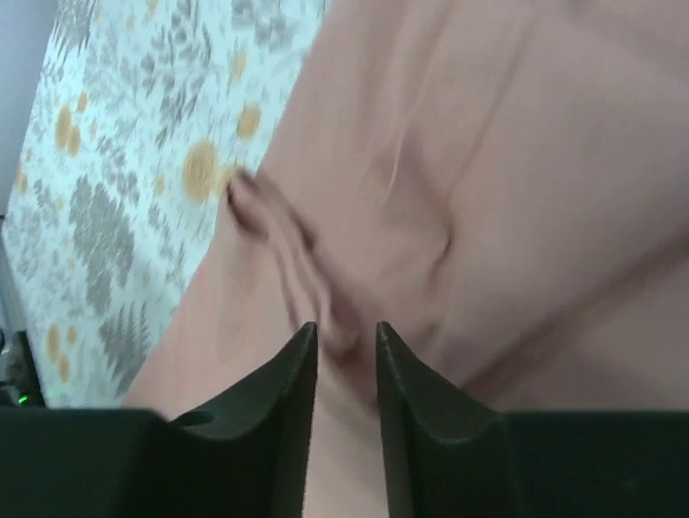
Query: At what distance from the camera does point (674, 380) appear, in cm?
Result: 12.0cm
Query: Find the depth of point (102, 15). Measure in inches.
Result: 16.6in
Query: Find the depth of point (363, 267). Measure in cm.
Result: 18.7cm
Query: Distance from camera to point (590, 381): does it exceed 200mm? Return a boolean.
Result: false
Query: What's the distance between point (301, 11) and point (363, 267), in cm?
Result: 14.2cm
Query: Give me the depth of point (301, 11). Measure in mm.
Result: 238mm
